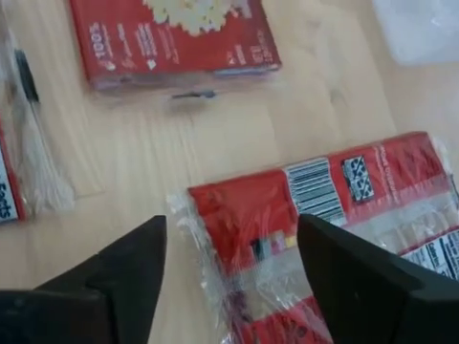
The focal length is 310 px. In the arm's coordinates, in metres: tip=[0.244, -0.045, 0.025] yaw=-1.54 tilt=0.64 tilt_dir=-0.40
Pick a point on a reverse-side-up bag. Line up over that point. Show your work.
Reverse-side-up bag: pixel (324, 210)
Where the gripper would land: (208, 229)
Gap right in the picture ≈ 0.059 m
Gap up in the picture ≈ 0.009 m
Picture right, in the arm's axes = (cos(yaw), sin(yaw)) = (cos(-1.54), sin(-1.54)) = (0.031, -1.000)
Picture up, in the arm's axes = (-sin(yaw), cos(yaw)) = (1.000, 0.031)
Move = gap right × picture right + gap up × picture up = 0.059 × (0.031, -1.000) + 0.009 × (1.000, 0.031) = (0.011, -0.059) m
New position = tip + move = (0.244, -0.045) + (0.011, -0.059) = (0.255, -0.104) m
Distance to move = √(0.011² + (-0.059)²) = 0.060 m
Lined up before the move (within 0.02 m)? 0.060 ≥ 0.02, so no
